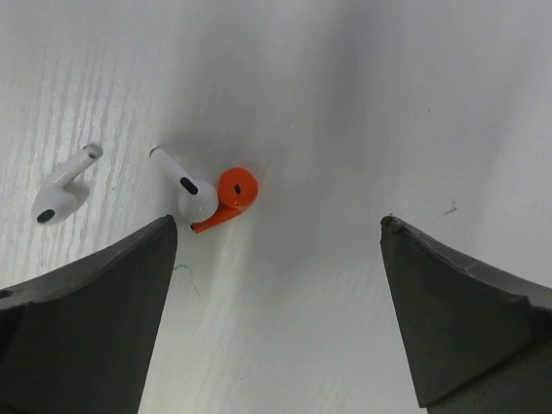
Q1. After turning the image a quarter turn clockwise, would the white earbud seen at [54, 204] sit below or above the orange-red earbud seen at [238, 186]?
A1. above

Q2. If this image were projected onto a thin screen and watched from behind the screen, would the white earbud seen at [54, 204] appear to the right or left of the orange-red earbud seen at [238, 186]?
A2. right

